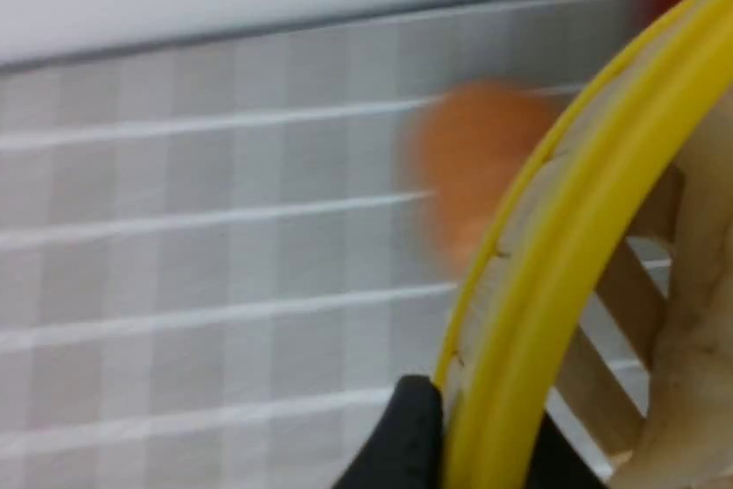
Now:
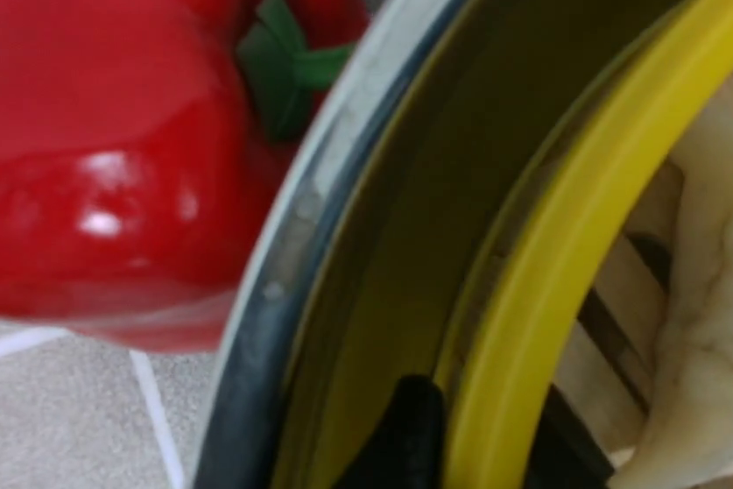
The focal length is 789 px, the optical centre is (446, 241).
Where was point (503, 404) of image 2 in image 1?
moved
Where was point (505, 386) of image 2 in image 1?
moved
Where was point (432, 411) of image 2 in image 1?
on the gripper
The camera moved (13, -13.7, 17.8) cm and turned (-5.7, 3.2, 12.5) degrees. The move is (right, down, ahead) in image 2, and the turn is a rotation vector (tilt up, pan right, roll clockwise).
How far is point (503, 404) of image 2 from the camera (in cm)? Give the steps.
In image 1: it moved, so can't triangulate
Estimated depth ~ 7.9 cm
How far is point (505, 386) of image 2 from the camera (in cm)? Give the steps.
In image 1: it moved, so can't triangulate
Estimated depth ~ 7.9 cm
